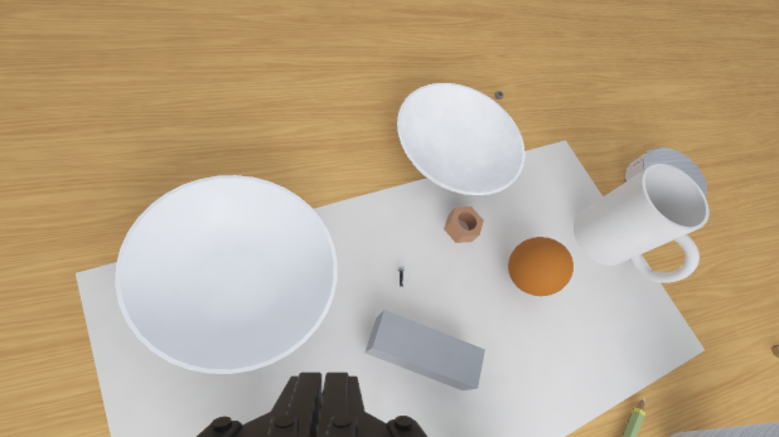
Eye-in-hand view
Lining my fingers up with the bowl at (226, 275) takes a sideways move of 99 millimeters to the left.
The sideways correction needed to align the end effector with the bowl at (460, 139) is 131 millimeters to the right.
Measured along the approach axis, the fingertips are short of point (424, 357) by 180 millimeters.
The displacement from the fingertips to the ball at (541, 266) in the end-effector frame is 176 millimeters to the right, 9 millimeters up and 218 millimeters forward.
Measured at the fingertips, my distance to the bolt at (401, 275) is 243 millimeters.
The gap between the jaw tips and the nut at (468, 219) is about 311 millimeters.
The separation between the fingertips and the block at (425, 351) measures 202 millimeters.
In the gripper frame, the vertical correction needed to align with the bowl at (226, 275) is 4 millimeters up.
